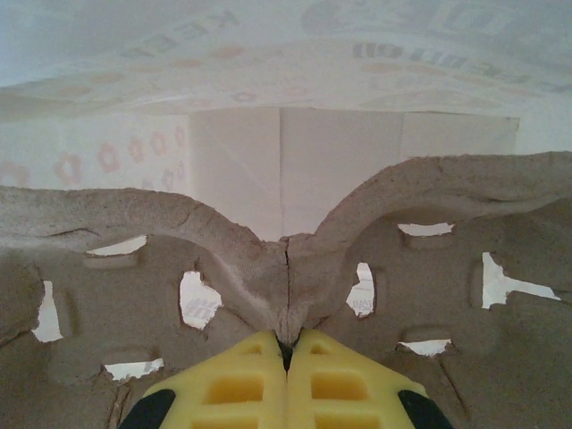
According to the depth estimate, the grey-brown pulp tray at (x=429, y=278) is 11 centimetres from the camera.
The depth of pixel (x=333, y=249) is 9 centimetres.
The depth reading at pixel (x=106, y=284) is 11 centimetres.
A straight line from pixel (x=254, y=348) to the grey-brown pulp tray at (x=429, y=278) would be 6 centimetres long.
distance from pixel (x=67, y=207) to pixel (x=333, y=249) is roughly 7 centimetres
